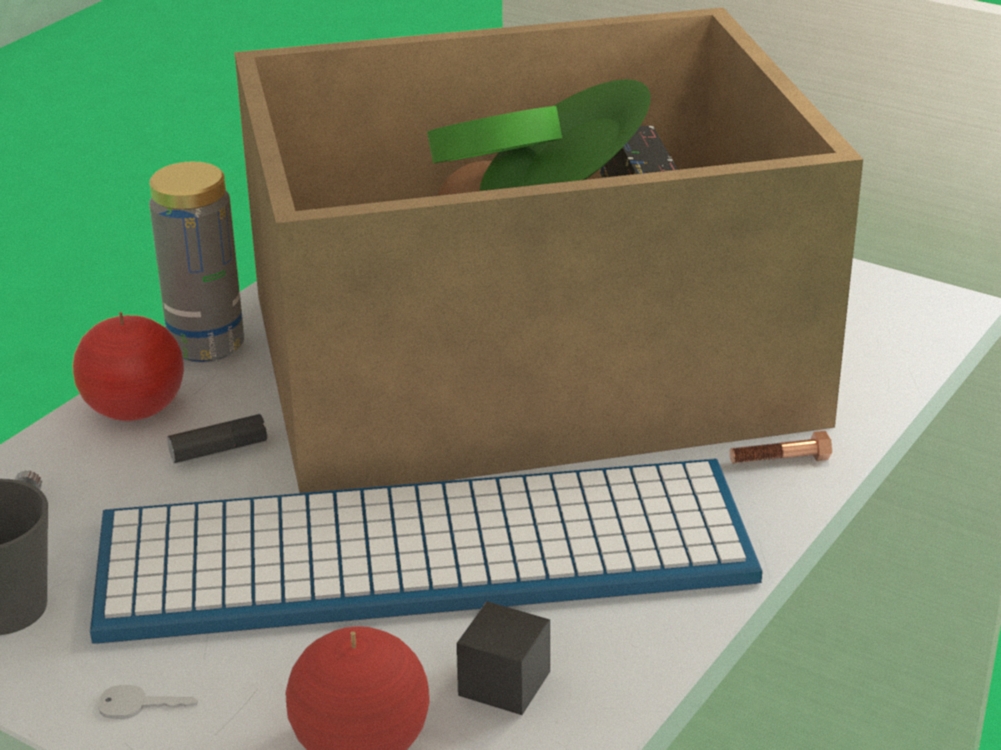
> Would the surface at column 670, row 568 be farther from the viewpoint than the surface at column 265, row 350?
Nope.
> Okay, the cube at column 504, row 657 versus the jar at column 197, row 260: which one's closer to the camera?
cube
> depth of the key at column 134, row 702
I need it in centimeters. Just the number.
107.6
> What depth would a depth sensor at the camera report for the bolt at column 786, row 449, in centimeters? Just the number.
127.9
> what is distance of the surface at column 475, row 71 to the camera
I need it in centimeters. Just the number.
142.4
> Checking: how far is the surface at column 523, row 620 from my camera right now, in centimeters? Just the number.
107.5
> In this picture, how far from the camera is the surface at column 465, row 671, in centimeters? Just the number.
106.7
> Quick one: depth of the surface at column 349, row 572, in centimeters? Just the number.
115.9
